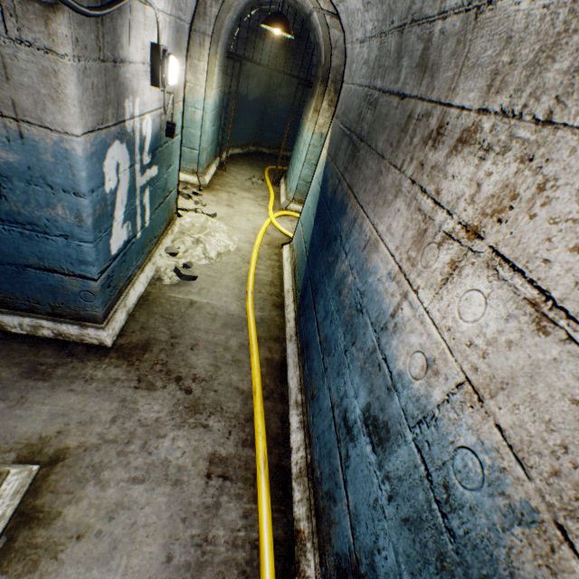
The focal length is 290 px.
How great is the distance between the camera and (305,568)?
161 cm

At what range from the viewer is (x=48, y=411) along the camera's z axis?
1.92 meters

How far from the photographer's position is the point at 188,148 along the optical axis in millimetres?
5273

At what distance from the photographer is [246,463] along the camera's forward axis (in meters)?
2.02

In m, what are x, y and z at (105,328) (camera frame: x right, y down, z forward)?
(-1.51, 0.32, 2.38)

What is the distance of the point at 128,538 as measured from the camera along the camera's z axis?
1.56 metres

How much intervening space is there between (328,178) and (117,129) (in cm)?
193

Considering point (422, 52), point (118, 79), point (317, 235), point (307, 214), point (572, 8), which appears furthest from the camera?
point (307, 214)

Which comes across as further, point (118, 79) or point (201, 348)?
point (201, 348)

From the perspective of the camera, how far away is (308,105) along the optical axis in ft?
19.1

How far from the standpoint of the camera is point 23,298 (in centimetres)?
217

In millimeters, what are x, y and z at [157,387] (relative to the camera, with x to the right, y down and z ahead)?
(-1027, 766, 2260)

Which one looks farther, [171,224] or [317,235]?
[171,224]

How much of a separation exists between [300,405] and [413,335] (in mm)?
1435

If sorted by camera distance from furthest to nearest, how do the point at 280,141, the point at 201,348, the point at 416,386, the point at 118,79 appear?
the point at 280,141 → the point at 201,348 → the point at 118,79 → the point at 416,386

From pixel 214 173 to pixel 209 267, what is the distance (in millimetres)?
3676

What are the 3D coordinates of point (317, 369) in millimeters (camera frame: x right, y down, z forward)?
(217, 610, 2207)

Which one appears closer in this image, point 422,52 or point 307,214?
point 422,52

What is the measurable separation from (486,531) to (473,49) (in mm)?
1620

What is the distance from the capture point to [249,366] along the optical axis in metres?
2.66

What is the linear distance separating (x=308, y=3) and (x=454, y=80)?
420cm

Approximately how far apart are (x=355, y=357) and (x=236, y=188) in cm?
532

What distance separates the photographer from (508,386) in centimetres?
78
